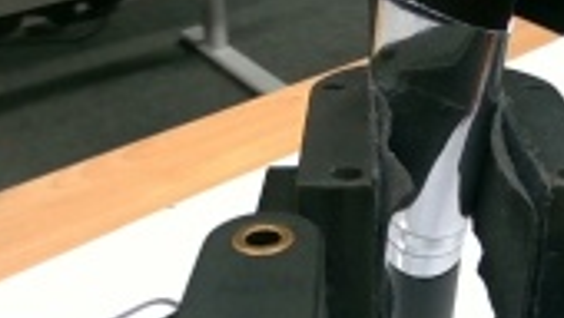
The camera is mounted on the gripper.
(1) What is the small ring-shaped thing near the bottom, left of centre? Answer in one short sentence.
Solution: It is a brass-coloured ring around a hole in a black part.
(2) The spot at pixel (157, 91) is how far from the camera (cm)?
Solution: 196
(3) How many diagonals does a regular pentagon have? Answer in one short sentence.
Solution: A regular pentagon has five diagonals.
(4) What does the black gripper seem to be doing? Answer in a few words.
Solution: Holding a shiny cylindrical object
(5) What's the camera's distance to the spot at pixel (233, 8) (cm)?
Solution: 239
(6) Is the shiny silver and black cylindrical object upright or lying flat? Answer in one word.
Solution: Upright
(7) the depth at the spot at pixel (472, 81) (cm)?
Solution: 9
(8) I need to know: is the spot seen at (429, 236) nearer the camera than the spot at pixel (230, 4) is? True or false?
Solution: true
